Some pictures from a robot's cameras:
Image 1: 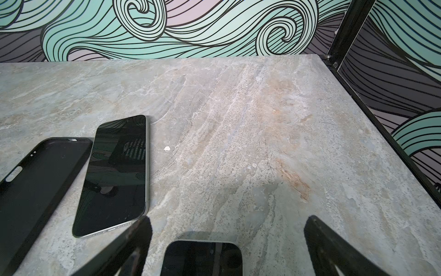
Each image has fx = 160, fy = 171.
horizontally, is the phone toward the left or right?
Left
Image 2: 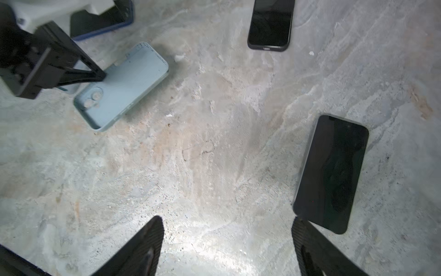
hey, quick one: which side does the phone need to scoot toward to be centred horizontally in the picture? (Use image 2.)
Left
